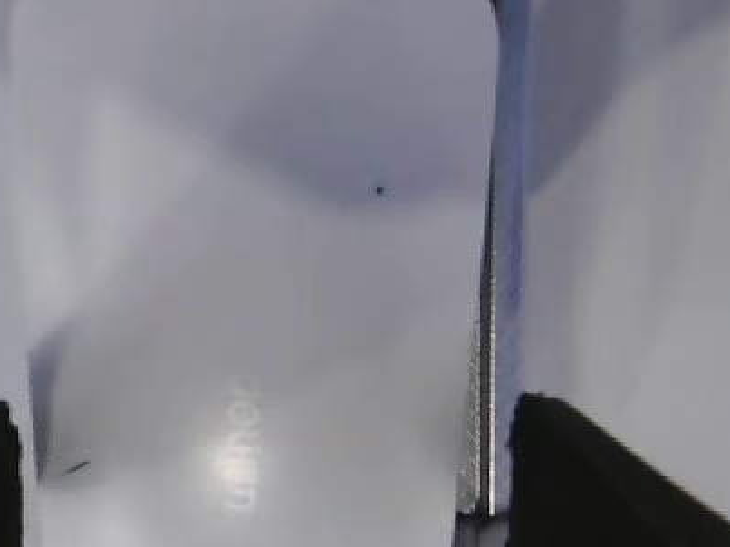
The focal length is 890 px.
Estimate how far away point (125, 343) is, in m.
0.121
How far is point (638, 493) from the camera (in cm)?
9.1
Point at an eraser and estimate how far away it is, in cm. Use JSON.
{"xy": [256, 283], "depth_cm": 11.7}
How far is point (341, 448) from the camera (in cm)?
12.5
